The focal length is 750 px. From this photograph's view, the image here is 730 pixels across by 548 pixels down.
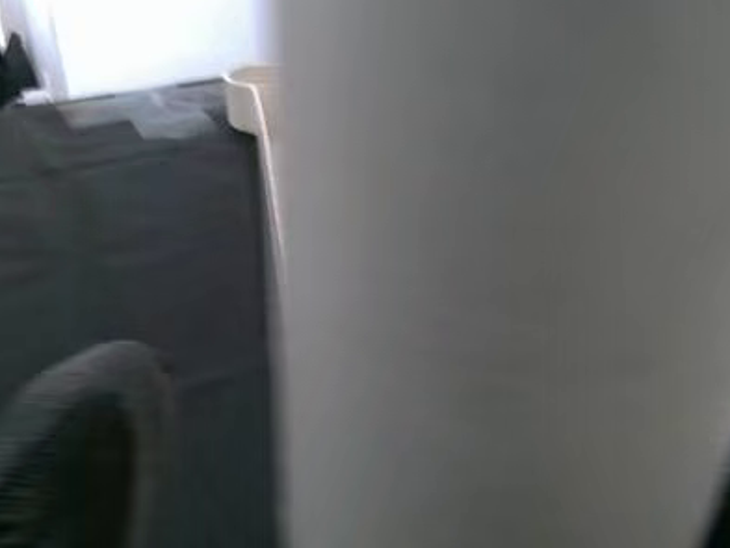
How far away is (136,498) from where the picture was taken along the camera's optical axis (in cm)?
8.6

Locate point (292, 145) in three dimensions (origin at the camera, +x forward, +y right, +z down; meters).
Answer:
(0.051, -0.005, -0.009)

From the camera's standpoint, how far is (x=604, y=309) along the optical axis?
0.05 metres

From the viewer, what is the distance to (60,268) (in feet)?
1.19

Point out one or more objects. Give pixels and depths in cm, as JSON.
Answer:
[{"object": "upright leg", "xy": [535, 264], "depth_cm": 4.5}]

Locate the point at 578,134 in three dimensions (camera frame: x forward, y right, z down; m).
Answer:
(0.042, 0.011, -0.007)

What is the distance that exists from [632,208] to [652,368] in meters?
0.01

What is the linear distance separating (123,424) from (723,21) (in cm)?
6.7

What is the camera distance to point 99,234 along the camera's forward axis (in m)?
0.39

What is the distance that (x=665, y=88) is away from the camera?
0.133ft

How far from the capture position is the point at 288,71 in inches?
1.95

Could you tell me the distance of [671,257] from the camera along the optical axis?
0.148 feet

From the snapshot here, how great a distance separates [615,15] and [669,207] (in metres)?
0.01

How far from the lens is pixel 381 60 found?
0.145ft
